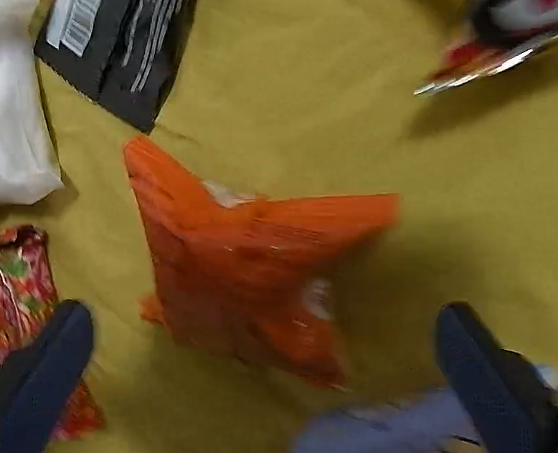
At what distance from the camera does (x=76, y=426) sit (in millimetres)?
171

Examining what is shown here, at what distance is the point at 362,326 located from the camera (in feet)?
0.446

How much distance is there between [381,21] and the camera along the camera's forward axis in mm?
118

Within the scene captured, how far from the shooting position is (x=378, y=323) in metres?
0.134

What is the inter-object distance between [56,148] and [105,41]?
1.83 inches

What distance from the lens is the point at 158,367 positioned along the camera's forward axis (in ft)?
0.519

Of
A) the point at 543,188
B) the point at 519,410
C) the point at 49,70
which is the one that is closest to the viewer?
the point at 519,410

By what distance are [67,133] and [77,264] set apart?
0.051 m

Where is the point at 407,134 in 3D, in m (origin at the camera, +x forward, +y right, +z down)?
(0.121, 0.037, -0.026)

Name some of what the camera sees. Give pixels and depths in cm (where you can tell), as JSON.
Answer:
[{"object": "red floral packet", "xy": [2, 305], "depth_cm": 16.5}, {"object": "orange packet", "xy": [253, 261]}]

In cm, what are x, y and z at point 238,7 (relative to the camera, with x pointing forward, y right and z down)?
(12.8, -1.3, -7.0)

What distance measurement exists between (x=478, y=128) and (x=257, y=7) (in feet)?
0.254

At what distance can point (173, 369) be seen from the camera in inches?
6.17

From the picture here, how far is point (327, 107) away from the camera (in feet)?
0.414

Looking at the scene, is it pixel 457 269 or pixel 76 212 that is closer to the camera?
pixel 457 269

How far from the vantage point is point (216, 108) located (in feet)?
0.441

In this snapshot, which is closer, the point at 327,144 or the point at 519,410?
the point at 519,410
